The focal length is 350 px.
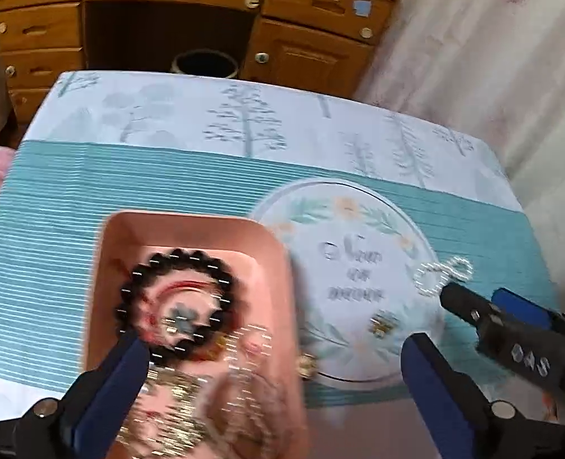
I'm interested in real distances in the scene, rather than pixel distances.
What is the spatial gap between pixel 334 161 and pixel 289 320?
0.209m

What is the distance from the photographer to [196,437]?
0.184 meters

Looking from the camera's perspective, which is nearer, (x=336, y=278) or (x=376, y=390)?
(x=376, y=390)

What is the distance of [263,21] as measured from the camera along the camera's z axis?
0.799 m

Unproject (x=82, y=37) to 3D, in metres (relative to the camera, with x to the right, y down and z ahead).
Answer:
(-0.567, -0.563, 0.761)

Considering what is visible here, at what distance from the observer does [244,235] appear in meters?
0.254

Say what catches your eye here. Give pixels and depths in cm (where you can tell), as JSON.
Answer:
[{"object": "curtain", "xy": [554, 60]}, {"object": "small table", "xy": [49, 257], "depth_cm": 22.7}, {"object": "black bead bracelet", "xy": [175, 302]}, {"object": "pink tray", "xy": [189, 223], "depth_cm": 23.6}, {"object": "pearl strand", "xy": [441, 276]}]

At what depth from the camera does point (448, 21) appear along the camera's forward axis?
1.863ft

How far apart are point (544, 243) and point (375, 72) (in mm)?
677

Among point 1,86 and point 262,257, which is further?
point 1,86

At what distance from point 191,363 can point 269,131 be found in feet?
0.820

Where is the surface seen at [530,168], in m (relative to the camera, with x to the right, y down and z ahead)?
(0.418, -0.108, 0.466)

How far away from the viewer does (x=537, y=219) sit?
0.417 m

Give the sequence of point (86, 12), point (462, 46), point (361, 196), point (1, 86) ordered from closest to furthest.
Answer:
point (361, 196), point (462, 46), point (86, 12), point (1, 86)

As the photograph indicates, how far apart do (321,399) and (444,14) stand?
75.5cm

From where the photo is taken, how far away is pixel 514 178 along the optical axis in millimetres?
498

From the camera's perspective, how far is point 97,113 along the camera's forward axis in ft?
1.041

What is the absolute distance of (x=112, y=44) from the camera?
0.959 meters
